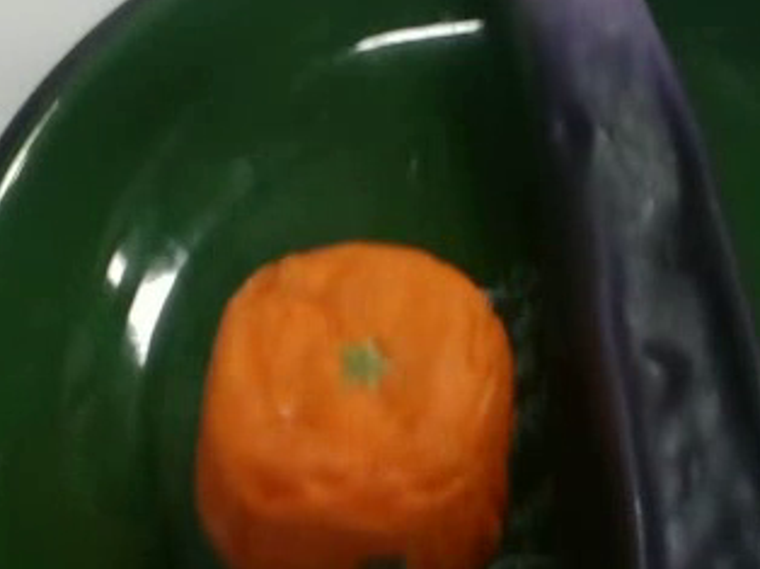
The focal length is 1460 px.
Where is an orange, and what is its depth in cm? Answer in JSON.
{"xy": [357, 422], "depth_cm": 23.4}
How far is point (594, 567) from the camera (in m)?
0.25
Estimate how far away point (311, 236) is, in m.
0.30
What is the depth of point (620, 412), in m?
0.25
